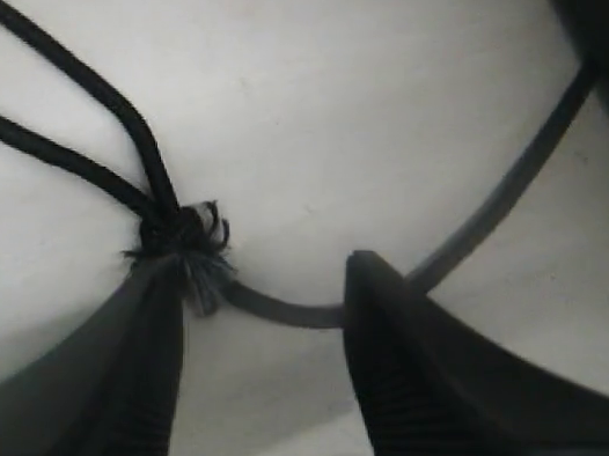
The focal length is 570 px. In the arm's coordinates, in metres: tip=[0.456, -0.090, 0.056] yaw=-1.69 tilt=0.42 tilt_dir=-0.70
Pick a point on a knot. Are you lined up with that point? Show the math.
Knot: at (186, 237)
Spot straight below the gripper: (212, 264)
Error right in the image ≈ -0.009 m
Error up in the image ≈ 0.009 m
Image right, in the arm's axes = (cos(yaw), sin(yaw)) = (cos(-1.69), sin(-1.69)) = (-0.119, -0.993)
Image up, in the arm's axes = (-sin(yaw), cos(yaw)) = (0.993, -0.119)
Move = error right · image right + error up · image up = -0.009 · (-0.119, -0.993) + 0.009 · (0.993, -0.119) = (0.010, 0.008) m
Target = tip + move = (0.456, -0.090) + (0.010, 0.008) = (0.466, -0.082) m
Length of the move = √(0.010² + 0.008²) = 0.013 m
Lined up (within 0.02 m)? 0.013 < 0.02, so yes
